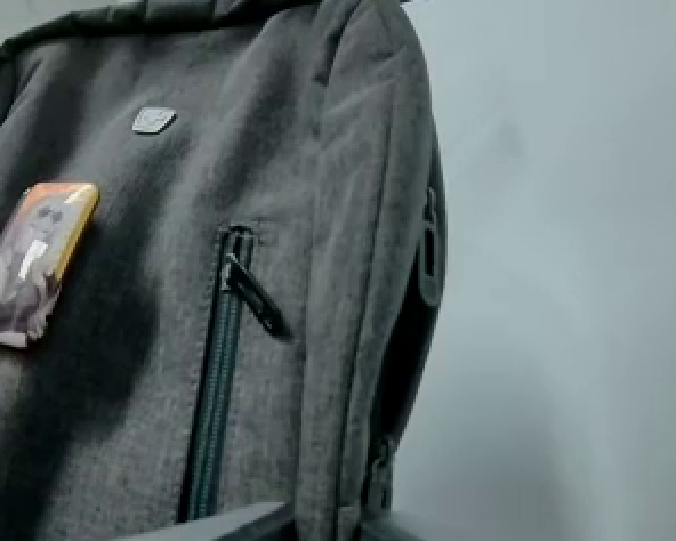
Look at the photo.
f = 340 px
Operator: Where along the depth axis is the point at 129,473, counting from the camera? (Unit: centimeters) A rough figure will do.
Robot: Roughly 10 cm.
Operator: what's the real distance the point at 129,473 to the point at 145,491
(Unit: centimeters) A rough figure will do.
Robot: 1 cm
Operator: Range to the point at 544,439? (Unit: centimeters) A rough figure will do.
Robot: Close to 24 cm.
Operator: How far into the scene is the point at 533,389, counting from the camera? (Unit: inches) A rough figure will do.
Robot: Close to 11 in.
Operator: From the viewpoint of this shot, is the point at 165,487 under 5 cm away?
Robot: Nope.
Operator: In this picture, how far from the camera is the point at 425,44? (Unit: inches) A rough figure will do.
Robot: About 21 in.
